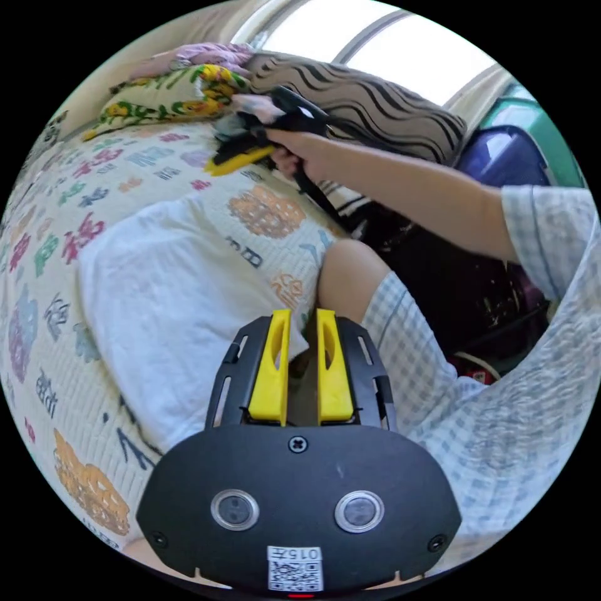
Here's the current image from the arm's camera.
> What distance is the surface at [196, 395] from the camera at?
18.3cm
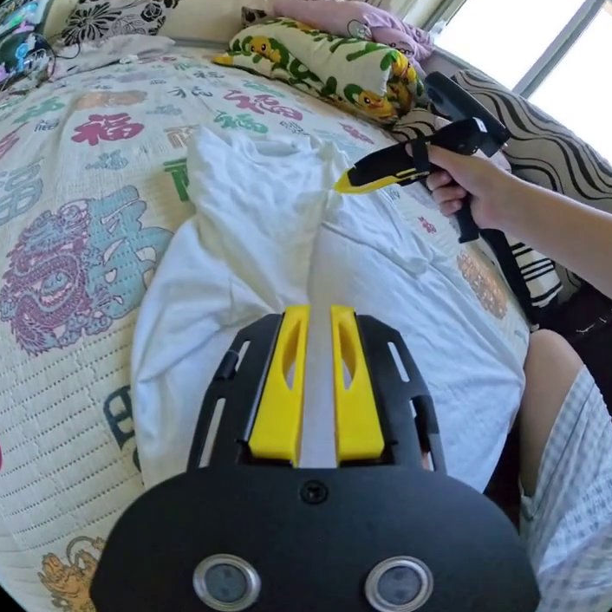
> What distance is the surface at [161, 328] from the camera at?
15.6cm
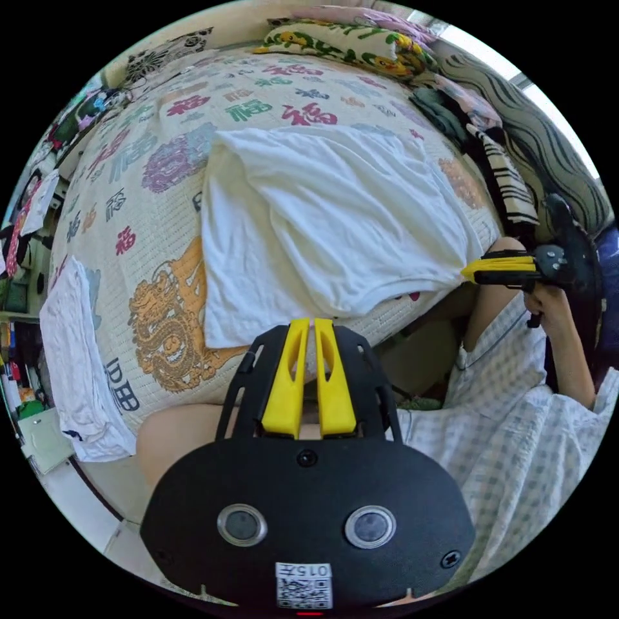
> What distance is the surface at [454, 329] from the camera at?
89.4cm
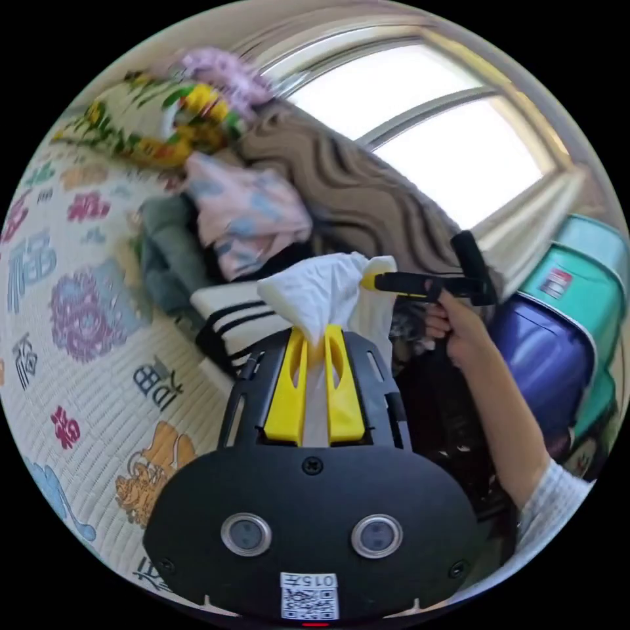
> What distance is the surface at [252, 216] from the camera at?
30.3cm
